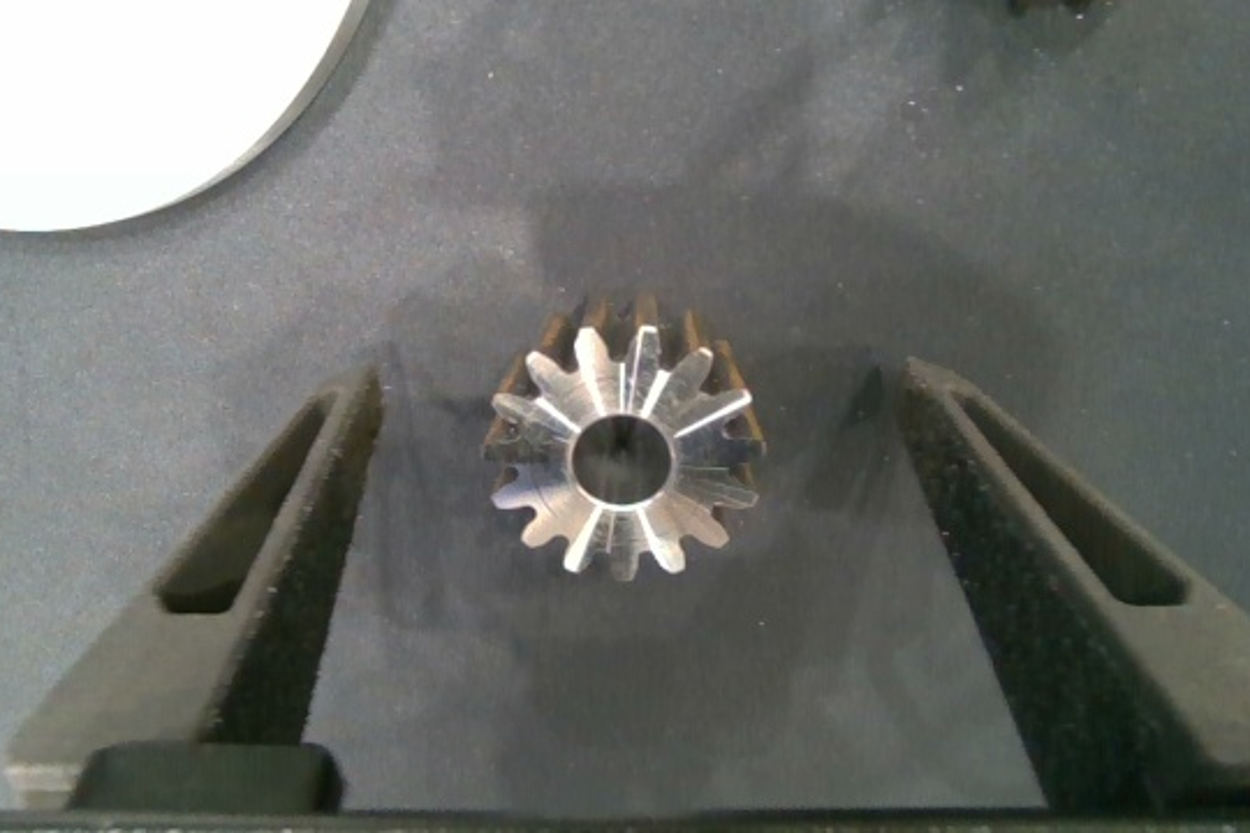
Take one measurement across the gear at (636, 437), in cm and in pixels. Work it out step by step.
Physical size ≈ 3.8 cm
Endpoints: (497, 459), (756, 420)
Size in pixels = √((756 - 497)² + (459 - 420)²) = 262 px
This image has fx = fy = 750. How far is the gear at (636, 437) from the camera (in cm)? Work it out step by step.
Distance from the camera = focal length × physical size / size in pixels = 750 × 3.8 / 262 = 10.9 cm
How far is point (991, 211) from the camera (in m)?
0.12
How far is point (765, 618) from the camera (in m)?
0.15
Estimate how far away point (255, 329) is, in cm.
13.6
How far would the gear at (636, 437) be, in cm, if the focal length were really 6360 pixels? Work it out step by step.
Distance from the camera = focal length × physical size / size in pixels = 6360 × 3.8 / 262 = 92.2 cm
